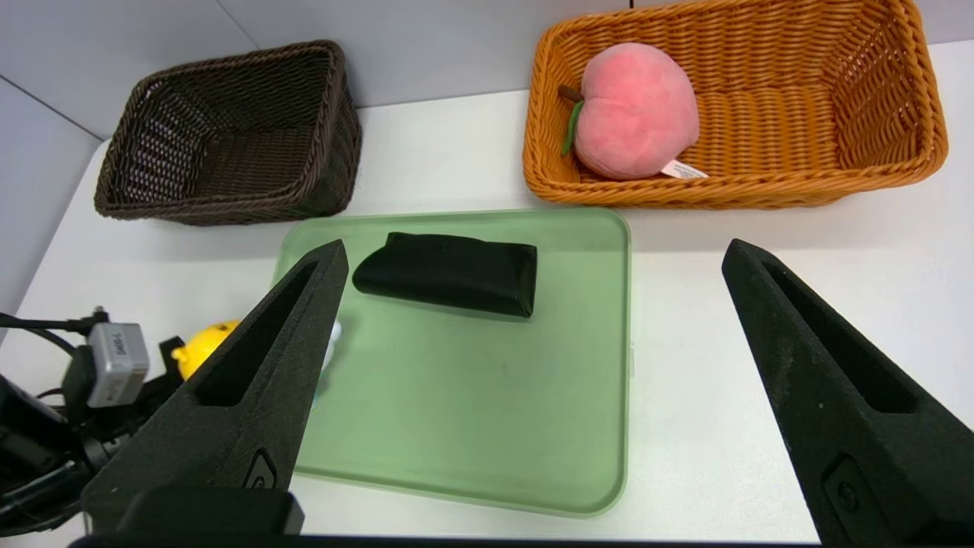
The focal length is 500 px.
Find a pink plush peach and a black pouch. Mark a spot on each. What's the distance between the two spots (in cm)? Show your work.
Pink plush peach: at (637, 128), depth: about 40.2 cm
Black pouch: at (454, 271), depth: about 45.0 cm
Offset across the image: about 19.2 cm
Depth offset = 45.0 - 40.2 = 4.8 cm
Distance = sqrt(offset across the image^2 + depth offset^2) = sqrt(19.2^2 + 4.8^2) = 19.8 cm
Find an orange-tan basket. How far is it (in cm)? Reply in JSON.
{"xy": [810, 71], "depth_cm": 44.8}
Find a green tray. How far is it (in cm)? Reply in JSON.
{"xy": [468, 412], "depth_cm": 43.8}
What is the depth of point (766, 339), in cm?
10.0
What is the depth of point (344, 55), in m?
0.524
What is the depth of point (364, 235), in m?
0.547
